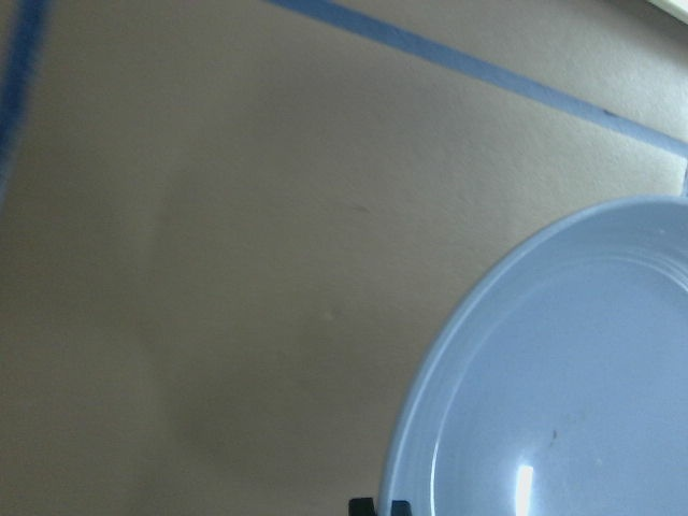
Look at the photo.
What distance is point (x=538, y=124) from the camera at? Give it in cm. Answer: Estimated at 28.3 cm.
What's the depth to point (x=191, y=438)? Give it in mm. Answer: Approximately 215 mm.
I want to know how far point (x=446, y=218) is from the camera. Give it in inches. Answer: I'd say 10.3 in.
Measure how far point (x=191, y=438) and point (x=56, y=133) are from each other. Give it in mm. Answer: approx 132 mm
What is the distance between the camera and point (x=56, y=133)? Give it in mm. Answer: Its depth is about 178 mm.
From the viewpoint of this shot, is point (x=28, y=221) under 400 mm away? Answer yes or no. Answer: Yes.
